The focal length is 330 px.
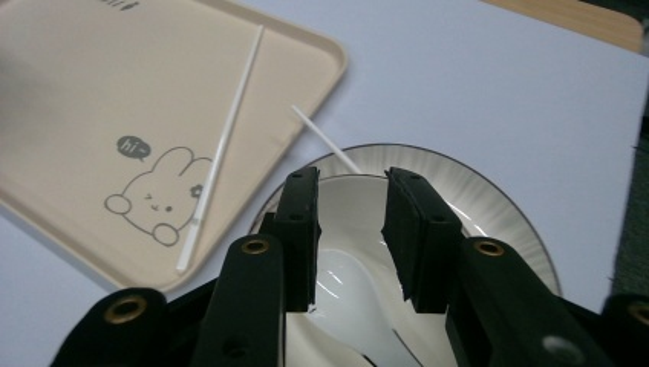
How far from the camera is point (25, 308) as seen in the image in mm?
213

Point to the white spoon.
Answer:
(349, 302)

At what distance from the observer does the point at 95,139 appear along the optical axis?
0.272m

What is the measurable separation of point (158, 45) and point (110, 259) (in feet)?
0.695

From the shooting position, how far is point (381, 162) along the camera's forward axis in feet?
0.773

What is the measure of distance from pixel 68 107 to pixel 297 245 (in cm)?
31.3

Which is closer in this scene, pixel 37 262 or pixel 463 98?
pixel 37 262

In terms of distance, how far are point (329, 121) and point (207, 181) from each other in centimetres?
11.1

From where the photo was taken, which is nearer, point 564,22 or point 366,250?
point 366,250

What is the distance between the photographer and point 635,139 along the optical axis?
0.275 m

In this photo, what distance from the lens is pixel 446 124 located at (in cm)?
28.2

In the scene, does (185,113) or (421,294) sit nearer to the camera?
(421,294)

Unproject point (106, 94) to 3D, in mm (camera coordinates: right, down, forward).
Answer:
(-194, -80, 295)

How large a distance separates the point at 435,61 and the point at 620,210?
19.1cm

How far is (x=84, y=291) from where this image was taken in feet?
0.714

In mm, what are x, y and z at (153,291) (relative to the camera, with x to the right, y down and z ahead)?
(-32, 21, 63)

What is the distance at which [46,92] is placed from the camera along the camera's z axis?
0.972ft

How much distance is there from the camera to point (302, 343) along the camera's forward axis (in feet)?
0.637
